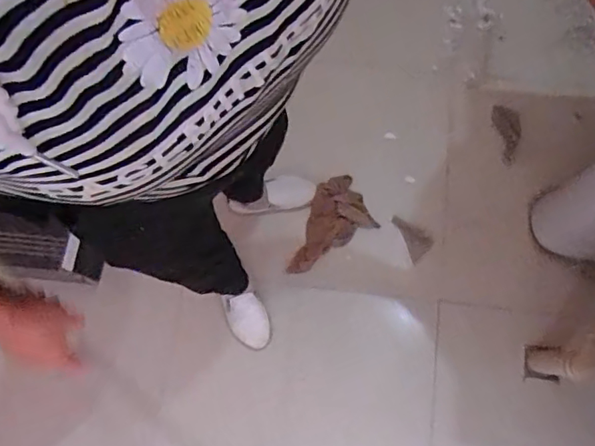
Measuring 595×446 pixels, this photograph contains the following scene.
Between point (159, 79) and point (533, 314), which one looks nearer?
point (159, 79)

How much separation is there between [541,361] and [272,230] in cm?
71.5

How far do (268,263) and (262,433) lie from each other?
0.40 metres

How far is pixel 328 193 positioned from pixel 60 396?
2.799 ft

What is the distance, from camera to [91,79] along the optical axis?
24.5 centimetres

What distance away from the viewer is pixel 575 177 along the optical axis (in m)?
1.28

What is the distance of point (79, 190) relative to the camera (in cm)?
29.5

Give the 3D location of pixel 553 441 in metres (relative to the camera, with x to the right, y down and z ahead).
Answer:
(0.591, 0.504, 1.160)

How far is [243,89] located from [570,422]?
47.68 inches

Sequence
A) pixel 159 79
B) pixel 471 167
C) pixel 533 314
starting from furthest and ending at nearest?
pixel 471 167 → pixel 533 314 → pixel 159 79

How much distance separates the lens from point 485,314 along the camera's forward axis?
1.26 m

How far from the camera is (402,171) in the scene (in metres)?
1.39

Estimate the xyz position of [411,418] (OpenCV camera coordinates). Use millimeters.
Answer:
(274, 467, 1227)

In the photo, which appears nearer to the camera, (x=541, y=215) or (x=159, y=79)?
(x=159, y=79)

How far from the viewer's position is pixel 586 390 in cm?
117.1

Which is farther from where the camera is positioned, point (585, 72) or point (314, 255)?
point (585, 72)

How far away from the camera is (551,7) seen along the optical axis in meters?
1.58

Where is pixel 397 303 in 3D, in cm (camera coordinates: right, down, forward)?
(25.4, 20.5, 130.8)

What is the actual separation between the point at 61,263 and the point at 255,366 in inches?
19.18

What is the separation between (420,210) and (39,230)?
89.9 centimetres

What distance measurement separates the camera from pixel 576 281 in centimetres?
120.6

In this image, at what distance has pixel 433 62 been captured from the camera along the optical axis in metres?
1.47

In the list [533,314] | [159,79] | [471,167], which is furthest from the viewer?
[471,167]
